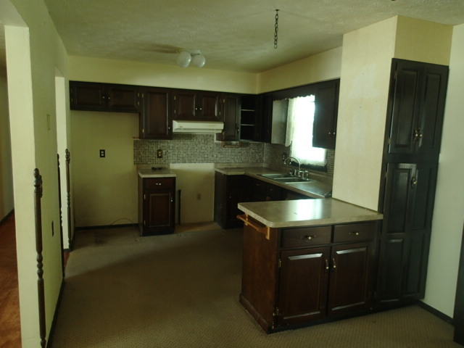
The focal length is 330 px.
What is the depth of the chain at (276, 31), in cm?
258.1
